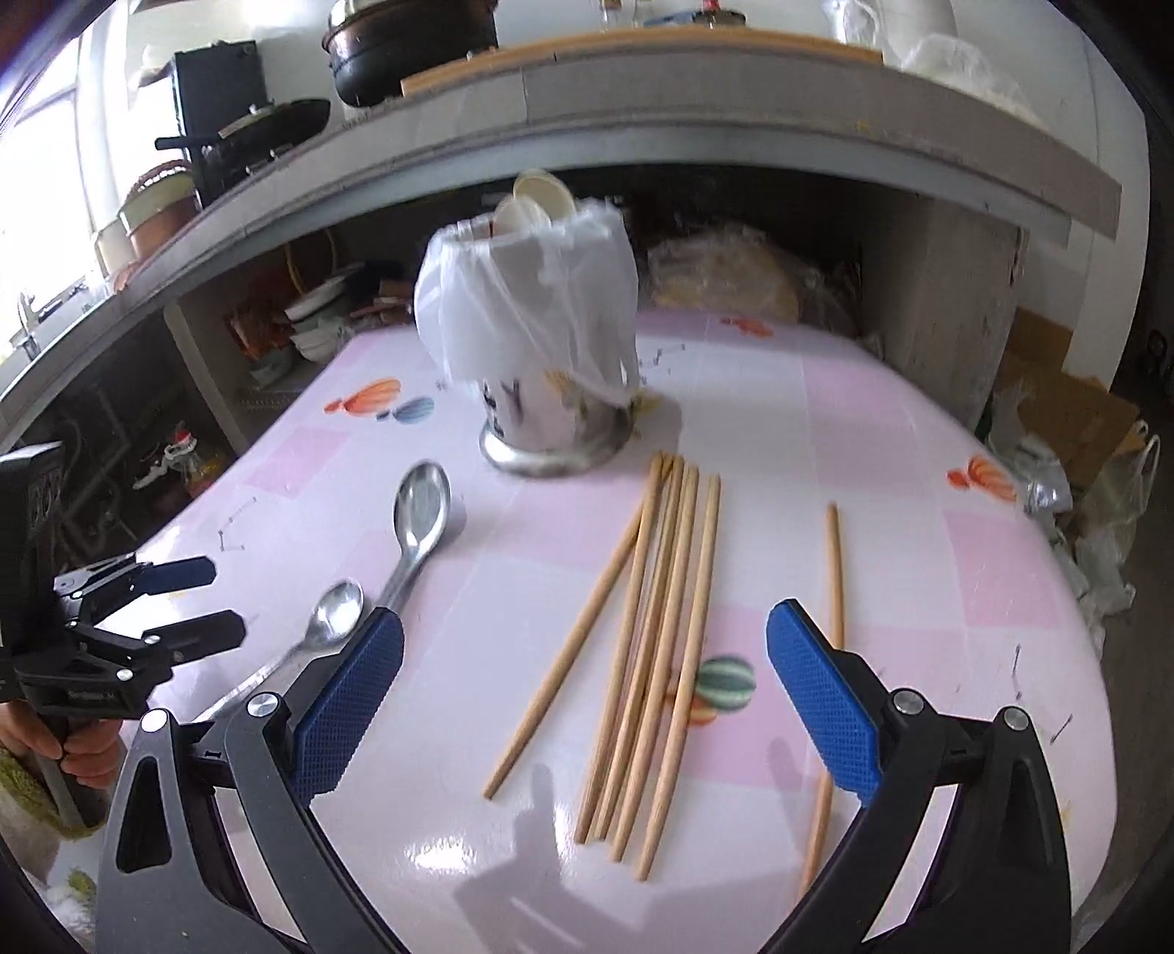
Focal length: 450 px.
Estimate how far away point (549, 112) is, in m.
0.283
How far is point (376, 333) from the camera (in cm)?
53.6
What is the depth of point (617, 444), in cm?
32.4
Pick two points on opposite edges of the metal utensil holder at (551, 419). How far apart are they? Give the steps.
True span ≈ 10.8 cm
Opposite edges: (486, 424), (632, 424)
Span in pixels = 632 - 486 = 146 px
